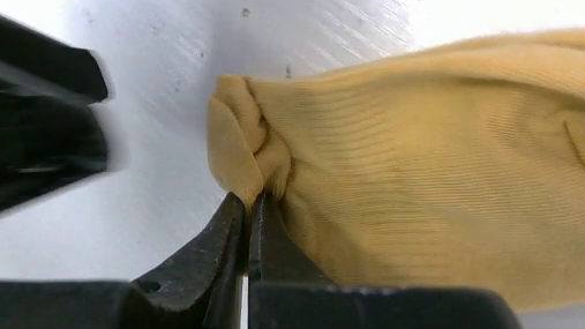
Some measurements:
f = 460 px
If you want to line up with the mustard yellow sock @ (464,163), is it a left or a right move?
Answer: Right.
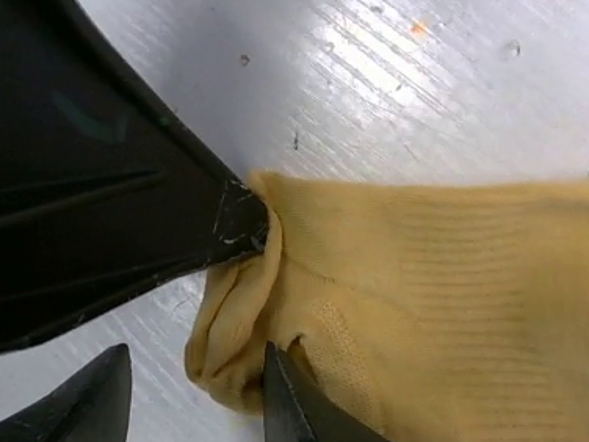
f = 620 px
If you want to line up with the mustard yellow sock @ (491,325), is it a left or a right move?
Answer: Right.
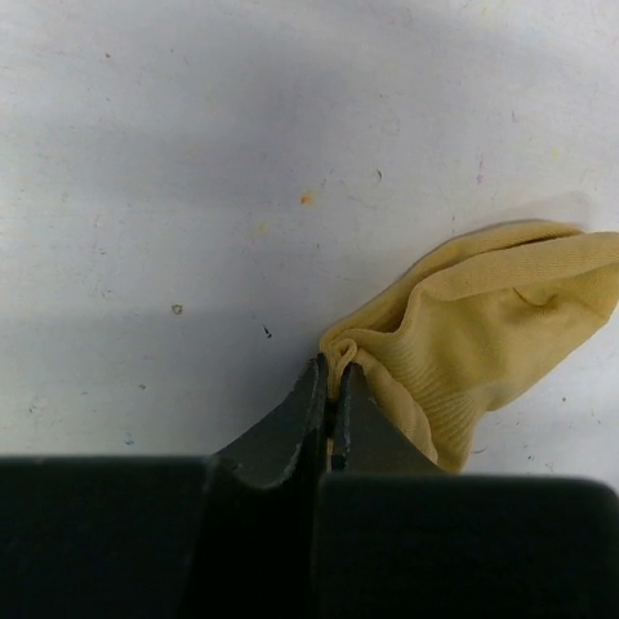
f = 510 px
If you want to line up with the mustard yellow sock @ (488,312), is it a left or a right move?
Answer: Right.
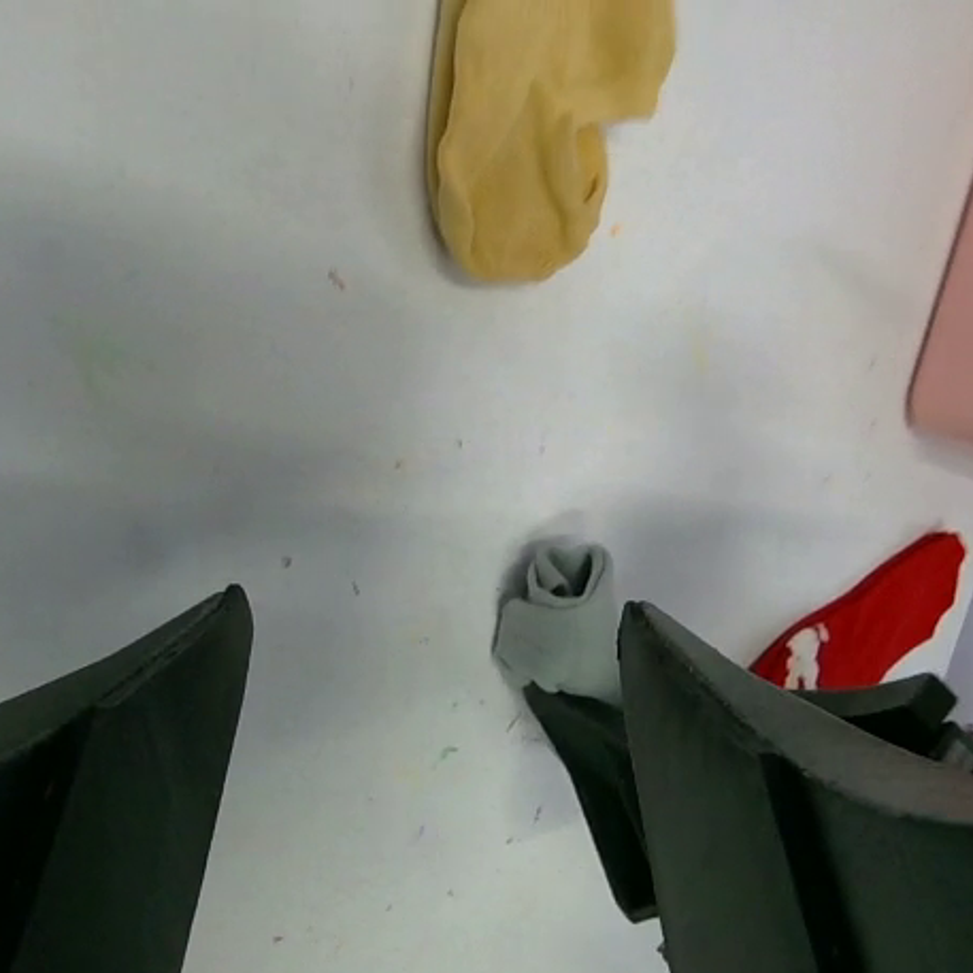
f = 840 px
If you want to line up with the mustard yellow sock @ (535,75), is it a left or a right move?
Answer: Right.
